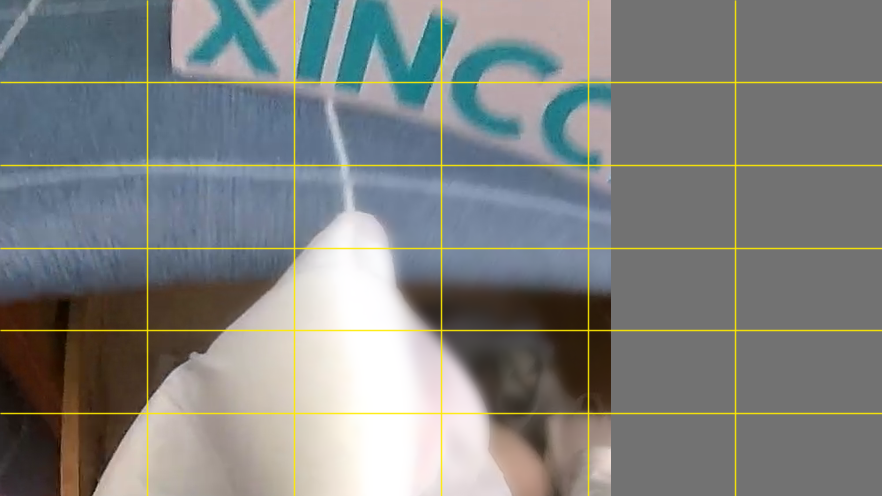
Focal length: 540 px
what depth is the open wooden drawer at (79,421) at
0.274 m
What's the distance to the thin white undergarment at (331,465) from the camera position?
0.087 m
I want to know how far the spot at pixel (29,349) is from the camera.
0.280 m
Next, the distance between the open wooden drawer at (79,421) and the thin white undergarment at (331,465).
0.235 m
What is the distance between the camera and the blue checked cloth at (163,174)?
0.148 m
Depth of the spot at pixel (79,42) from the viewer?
0.194 m
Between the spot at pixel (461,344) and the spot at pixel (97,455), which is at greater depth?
the spot at pixel (461,344)
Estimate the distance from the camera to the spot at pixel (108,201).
0.141 m
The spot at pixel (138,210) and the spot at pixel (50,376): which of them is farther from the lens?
the spot at pixel (50,376)
